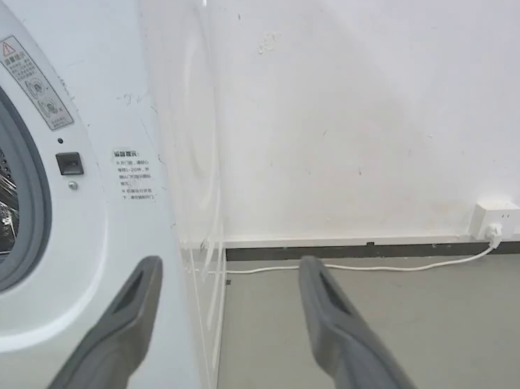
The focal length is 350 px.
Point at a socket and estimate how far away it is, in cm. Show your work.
Pixel: (493, 212)
Opposite edges: (471, 220), (518, 220)
Size in the image = 518 - 471 = 47 px
Actual size ≈ 10.9 cm
Distance from the camera = focal length · actual size / size in the image = 350 · 10.9 / 47 = 81.2 cm
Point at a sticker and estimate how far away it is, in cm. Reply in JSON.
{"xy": [8, 50], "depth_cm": 28.4}
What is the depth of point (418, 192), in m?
0.846
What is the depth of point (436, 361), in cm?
66.4
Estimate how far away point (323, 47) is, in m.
0.701
